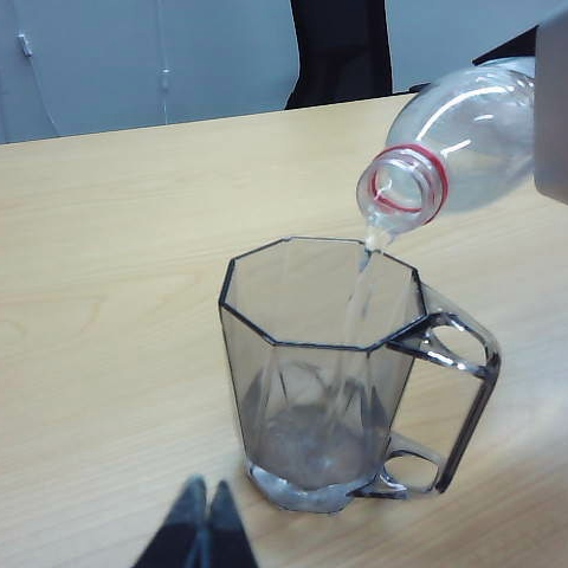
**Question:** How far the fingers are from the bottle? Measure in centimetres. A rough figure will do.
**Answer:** 17 centimeters.

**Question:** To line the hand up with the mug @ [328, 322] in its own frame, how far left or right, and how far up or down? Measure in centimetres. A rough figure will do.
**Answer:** Right by 4 centimeters and down by 6 centimeters.

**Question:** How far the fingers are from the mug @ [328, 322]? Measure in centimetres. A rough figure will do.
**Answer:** 17 centimeters.

